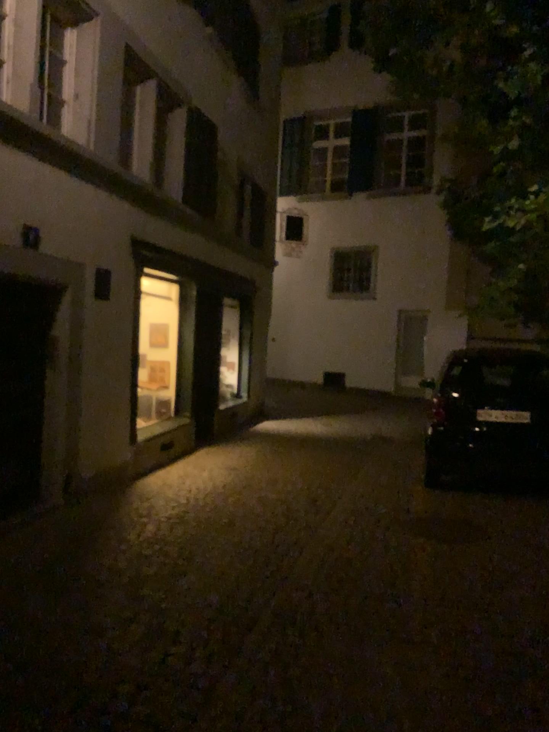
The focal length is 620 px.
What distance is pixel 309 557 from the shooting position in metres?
4.48

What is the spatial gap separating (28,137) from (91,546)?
117 inches

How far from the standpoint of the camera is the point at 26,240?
14.4 feet

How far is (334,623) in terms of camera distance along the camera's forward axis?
3.45 m

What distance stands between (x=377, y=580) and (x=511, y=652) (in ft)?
3.47

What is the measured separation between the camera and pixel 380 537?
4922mm

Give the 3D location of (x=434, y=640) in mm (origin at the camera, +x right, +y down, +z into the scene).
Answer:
(855, 1497, 3264)

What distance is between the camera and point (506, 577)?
4.12m

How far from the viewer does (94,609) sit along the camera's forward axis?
11.3 ft

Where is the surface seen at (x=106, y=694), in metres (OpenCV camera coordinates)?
(-0.72, 1.45, 2.65)

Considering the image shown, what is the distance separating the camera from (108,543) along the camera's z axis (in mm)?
4441

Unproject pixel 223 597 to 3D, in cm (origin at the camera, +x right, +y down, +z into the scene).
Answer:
(-30, 145, 372)

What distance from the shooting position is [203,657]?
3047 mm

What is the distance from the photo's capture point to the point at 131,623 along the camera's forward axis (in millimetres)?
3311
